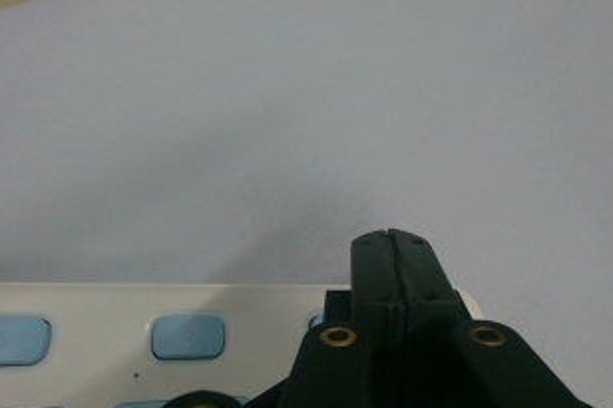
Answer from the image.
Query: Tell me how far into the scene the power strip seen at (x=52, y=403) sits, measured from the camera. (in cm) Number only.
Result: 10.2
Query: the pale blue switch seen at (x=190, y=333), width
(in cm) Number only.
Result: 1.2
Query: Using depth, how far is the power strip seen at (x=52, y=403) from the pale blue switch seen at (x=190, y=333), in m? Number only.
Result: 0.034
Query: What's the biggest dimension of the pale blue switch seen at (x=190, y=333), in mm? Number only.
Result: 18
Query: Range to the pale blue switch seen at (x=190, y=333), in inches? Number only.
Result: 4.6
